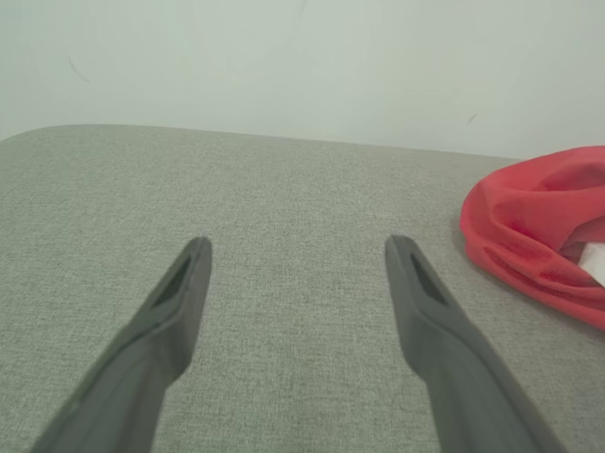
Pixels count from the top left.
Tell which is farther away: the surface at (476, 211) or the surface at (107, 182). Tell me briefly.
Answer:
The surface at (107, 182) is deeper.
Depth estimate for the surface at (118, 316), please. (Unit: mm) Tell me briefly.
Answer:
Somewhere near 227 millimetres.
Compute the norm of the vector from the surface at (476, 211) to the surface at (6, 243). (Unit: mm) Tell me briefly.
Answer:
About 318 millimetres, straight-line.
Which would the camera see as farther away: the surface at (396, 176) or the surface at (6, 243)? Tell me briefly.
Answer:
The surface at (396, 176), by depth.
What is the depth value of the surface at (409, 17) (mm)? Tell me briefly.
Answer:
Roughly 575 millimetres from the viewpoint.
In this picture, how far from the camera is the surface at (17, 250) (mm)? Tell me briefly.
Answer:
The surface at (17, 250) sits about 269 millimetres away.
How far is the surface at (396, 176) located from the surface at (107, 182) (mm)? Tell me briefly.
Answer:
I'd say 252 millimetres.
